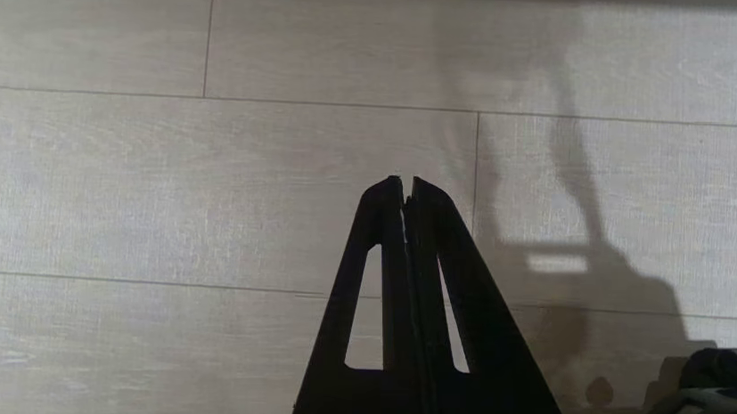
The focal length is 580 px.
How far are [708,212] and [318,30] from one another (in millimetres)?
444

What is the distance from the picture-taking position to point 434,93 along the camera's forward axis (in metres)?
0.609

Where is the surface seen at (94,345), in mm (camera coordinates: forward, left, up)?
(590, 286, -145)

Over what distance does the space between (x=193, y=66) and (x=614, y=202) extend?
46.1cm

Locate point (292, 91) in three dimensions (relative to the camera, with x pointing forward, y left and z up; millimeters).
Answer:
(611, 80, 122)

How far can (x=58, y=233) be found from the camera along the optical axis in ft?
1.972

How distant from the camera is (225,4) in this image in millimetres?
618

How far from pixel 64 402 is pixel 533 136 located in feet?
1.837

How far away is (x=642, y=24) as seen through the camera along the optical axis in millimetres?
611

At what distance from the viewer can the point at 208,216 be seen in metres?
0.601

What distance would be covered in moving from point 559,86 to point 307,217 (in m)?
0.295

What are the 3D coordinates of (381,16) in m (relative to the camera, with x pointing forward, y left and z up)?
(0.616, -0.014, 0.201)

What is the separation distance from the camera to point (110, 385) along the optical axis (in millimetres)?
586

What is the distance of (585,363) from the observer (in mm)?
586

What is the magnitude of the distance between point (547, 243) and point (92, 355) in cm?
48.5

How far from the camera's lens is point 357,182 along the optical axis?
60.1 centimetres

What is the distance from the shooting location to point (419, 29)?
61.4 centimetres

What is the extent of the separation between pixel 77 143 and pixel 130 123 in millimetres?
61
